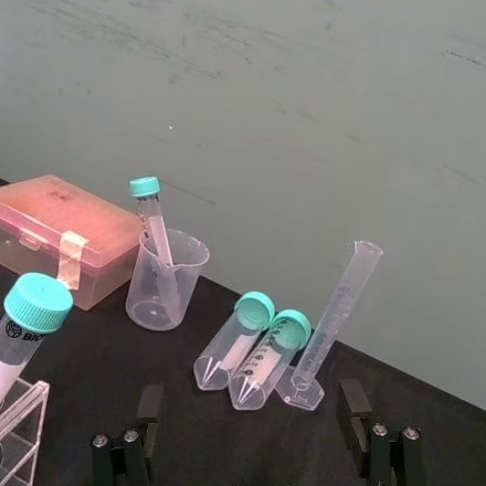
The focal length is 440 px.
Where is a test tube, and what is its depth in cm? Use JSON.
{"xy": [228, 348], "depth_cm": 34.7}
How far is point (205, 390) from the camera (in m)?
0.31
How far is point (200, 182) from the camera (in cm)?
68.2
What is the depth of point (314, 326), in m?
0.69
